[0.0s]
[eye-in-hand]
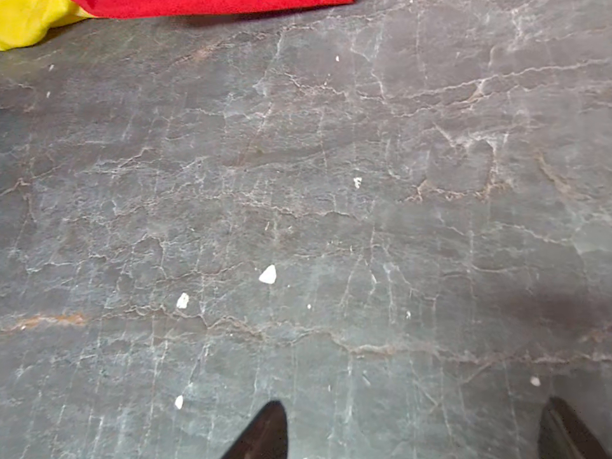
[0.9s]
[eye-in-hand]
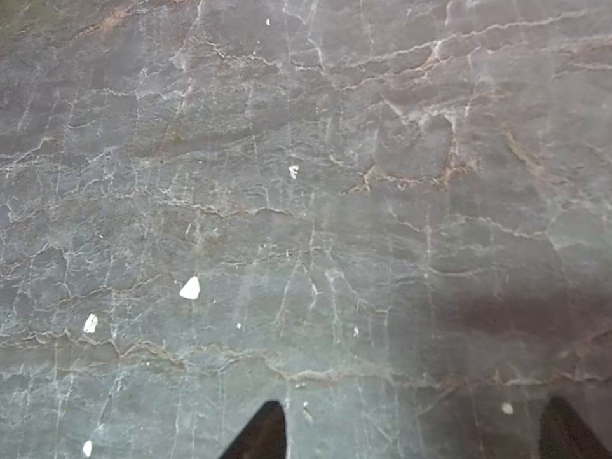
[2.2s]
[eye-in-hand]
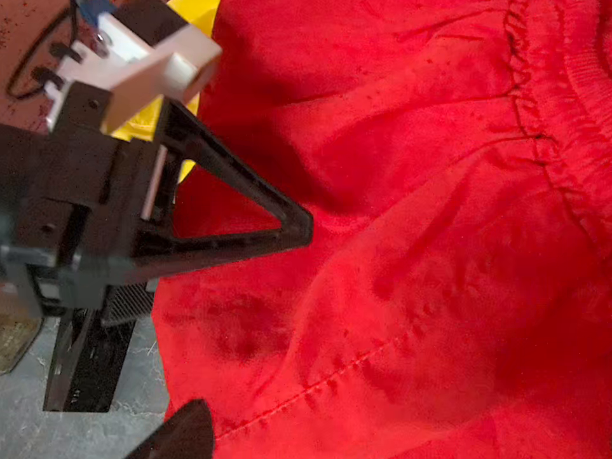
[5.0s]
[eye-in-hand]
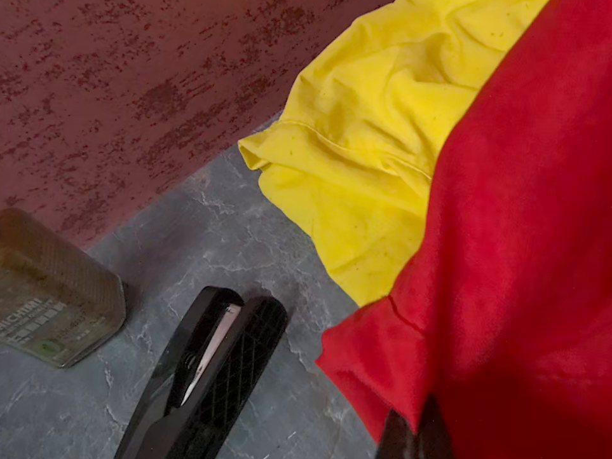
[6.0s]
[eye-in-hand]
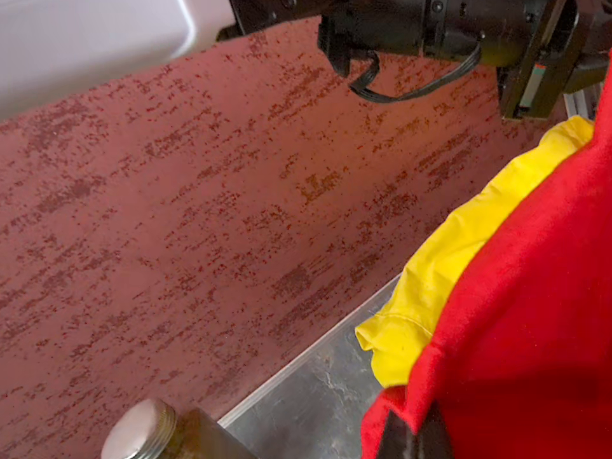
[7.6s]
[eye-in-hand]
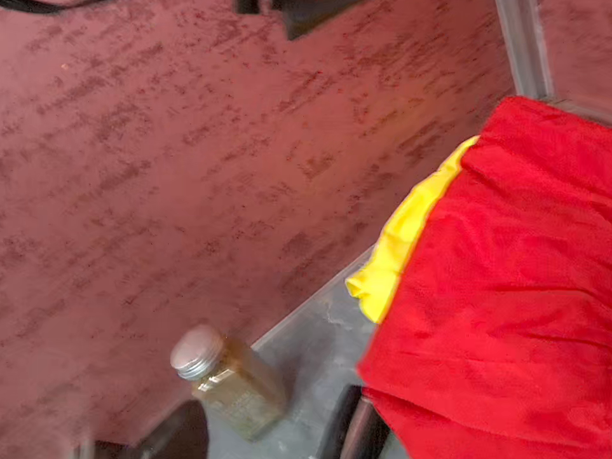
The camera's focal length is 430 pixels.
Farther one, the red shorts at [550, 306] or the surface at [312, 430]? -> the surface at [312, 430]
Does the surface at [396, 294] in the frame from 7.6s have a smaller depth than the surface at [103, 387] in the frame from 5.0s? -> no
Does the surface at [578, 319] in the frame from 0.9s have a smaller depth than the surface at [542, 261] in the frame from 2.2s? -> yes
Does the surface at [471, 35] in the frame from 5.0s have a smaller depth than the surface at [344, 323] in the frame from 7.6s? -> yes
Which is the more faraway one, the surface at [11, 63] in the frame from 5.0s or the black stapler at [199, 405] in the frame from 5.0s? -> the surface at [11, 63] in the frame from 5.0s
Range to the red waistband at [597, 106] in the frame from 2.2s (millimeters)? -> about 176 millimeters
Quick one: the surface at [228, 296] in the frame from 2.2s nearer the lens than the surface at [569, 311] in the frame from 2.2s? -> no
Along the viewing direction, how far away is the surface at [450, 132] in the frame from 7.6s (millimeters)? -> about 594 millimeters
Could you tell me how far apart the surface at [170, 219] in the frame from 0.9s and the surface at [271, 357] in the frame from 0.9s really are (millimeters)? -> about 77 millimeters
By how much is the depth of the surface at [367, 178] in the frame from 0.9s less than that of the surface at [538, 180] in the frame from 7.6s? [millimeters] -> 197 millimeters
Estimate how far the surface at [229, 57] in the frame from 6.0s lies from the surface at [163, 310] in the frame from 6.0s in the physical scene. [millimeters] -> about 231 millimeters
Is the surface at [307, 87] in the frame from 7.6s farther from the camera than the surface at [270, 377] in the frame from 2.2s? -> yes
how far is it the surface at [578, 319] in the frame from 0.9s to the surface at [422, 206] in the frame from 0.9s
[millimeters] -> about 62 millimeters
